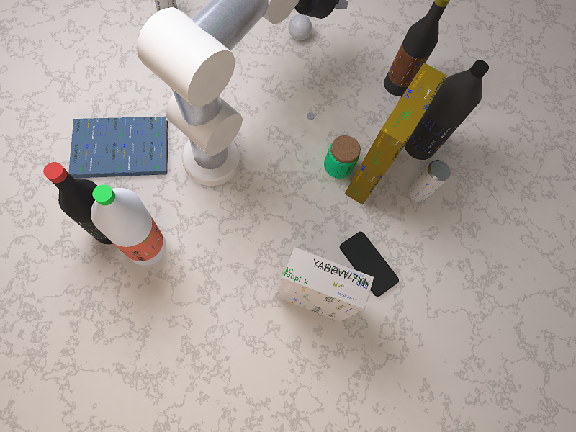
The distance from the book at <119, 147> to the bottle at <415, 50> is 751 millimeters.
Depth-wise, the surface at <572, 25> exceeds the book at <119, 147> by 312 millimeters.
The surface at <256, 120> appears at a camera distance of 1087 millimeters.
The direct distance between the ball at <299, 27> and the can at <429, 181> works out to 558 millimeters.
